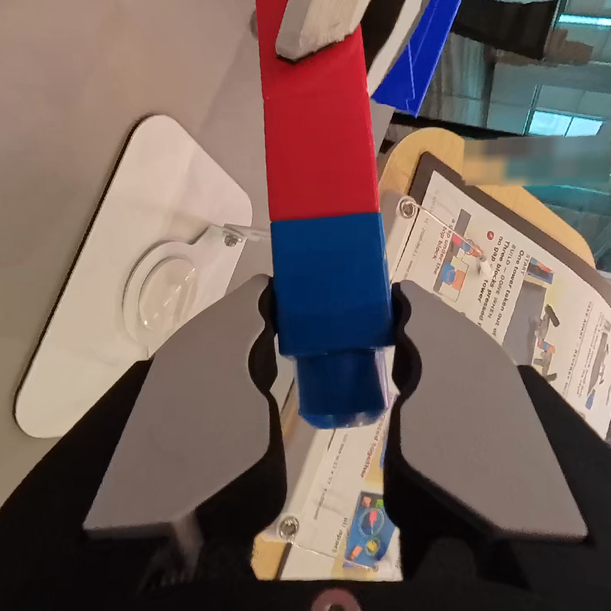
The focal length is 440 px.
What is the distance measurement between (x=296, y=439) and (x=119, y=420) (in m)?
0.17

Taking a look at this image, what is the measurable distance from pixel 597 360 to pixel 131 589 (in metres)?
0.43

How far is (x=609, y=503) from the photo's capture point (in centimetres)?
6.4

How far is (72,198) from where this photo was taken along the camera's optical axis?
0.879 feet

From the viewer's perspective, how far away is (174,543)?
64 mm

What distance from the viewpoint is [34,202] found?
249 millimetres

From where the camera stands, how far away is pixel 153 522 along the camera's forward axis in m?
0.07

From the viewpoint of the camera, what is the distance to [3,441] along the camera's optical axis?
0.904ft

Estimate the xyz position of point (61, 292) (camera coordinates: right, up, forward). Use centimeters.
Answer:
(-14.6, 0.8, 27.9)

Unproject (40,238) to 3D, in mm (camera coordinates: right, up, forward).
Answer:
(-147, 37, 258)

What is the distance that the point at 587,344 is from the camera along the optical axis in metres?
0.36

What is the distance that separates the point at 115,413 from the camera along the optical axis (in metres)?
0.08

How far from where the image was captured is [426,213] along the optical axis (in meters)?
0.29

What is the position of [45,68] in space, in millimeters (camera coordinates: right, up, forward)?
(-130, 119, 233)

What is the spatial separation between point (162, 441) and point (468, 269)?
271 mm
